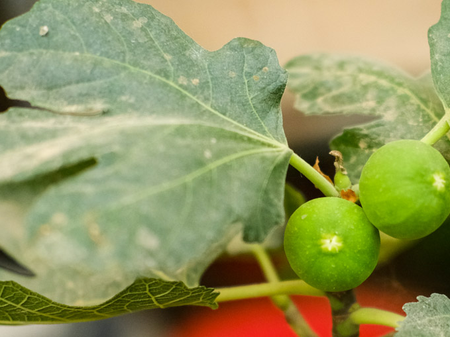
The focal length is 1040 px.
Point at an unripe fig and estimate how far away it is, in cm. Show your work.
Pixel: (406, 189)
Edge pixels: (397, 140), (416, 237)
Apparent size = √((416 − 397)² + (237 − 140)²) = 99 px
Actual size ≈ 2.6 cm
Depth = focal length × actual size / apparent size = 1040 × 2.6 / 99 = 27.3 cm
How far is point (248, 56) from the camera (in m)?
0.286
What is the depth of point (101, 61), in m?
0.272
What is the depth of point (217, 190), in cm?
24.5
